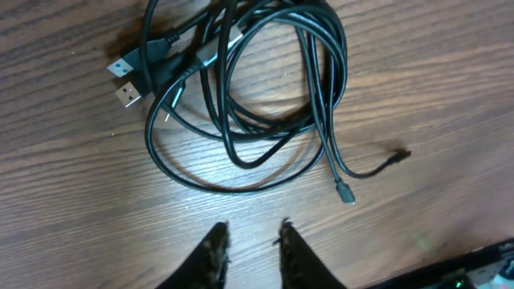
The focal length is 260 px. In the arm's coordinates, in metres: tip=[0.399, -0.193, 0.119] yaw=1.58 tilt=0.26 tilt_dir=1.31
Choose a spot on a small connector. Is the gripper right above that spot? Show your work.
Small connector: pixel (129, 95)
Spot straight below the gripper: (221, 124)
Error right in the picture ≈ -0.057 m
Error up in the picture ≈ 0.019 m
Picture right, in the arm's axes = (cos(yaw), sin(yaw)) = (cos(1.58), sin(1.58)) = (-0.009, 1.000)
Picture up, in the arm's axes = (-sin(yaw), cos(yaw)) = (-1.000, -0.009)
Move = error right * picture right + error up * picture up = -0.057 * (-0.009, 1.000) + 0.019 * (-1.000, -0.009) = (-0.018, -0.057) m
Target = tip + move = (0.399, -0.193) + (-0.018, -0.057) = (0.381, -0.250) m
Length of the move = sqrt((-0.018)^2 + (-0.057)^2) = 0.060 m
Lined up (within 0.02 m)? 0.060 >= 0.02, so no
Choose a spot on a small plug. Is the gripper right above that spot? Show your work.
Small plug: pixel (343, 189)
Spot straight below the gripper: (221, 124)
Error right in the picture ≈ 0.123 m
Error up in the picture ≈ -0.096 m
Picture right, in the arm's axes = (cos(yaw), sin(yaw)) = (cos(1.58), sin(1.58)) = (-0.009, 1.000)
Picture up, in the arm's axes = (-sin(yaw), cos(yaw)) = (-1.000, -0.009)
Move = error right * picture right + error up * picture up = 0.123 * (-0.009, 1.000) + (-0.096) * (-1.000, -0.009) = (0.095, 0.124) m
Target = tip + move = (0.399, -0.193) + (0.095, 0.124) = (0.494, -0.069) m
Length of the move = sqrt(0.095^2 + 0.124^2) = 0.156 m
Lined up (within 0.02 m)? 0.156 >= 0.02, so no
